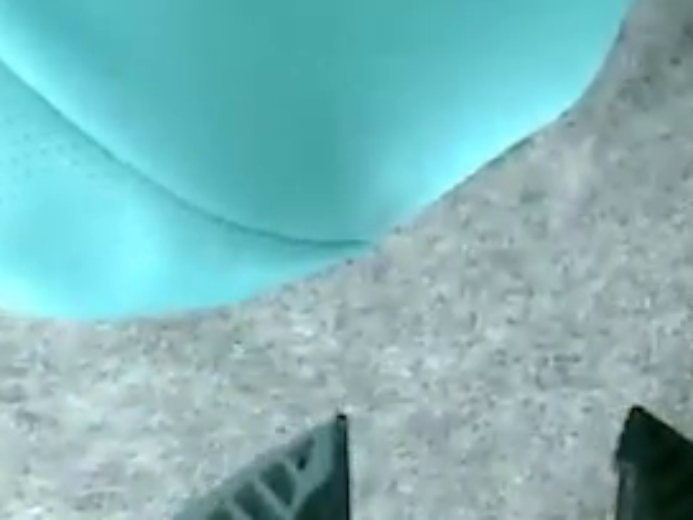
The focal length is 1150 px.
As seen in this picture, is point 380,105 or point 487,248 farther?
point 487,248

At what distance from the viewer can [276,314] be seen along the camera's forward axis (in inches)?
6.43

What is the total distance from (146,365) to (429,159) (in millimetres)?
60

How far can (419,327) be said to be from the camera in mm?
167

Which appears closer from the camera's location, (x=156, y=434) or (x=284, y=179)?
(x=284, y=179)

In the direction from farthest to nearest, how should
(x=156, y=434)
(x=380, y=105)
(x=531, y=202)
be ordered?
(x=156, y=434) > (x=531, y=202) > (x=380, y=105)

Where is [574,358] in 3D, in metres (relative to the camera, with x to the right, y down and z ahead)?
(0.035, 0.015, 0.174)

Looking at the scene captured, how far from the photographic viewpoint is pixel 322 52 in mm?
117

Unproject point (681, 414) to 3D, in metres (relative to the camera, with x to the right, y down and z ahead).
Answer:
(0.056, 0.026, 0.187)

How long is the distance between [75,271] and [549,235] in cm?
6.7

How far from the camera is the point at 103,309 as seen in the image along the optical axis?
0.13 m

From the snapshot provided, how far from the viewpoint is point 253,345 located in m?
0.17

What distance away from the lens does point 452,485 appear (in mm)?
188

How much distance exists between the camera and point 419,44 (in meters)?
0.12

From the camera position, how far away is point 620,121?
0.15 m

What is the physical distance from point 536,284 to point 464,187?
2.2 centimetres

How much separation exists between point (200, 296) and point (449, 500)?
7.6 cm

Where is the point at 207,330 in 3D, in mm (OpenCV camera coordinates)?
(-19, 10, 164)

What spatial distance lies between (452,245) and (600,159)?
0.02m

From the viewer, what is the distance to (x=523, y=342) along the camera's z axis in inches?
6.71

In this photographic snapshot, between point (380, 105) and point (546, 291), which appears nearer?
point (380, 105)

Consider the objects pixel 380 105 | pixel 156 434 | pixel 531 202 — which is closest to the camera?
pixel 380 105
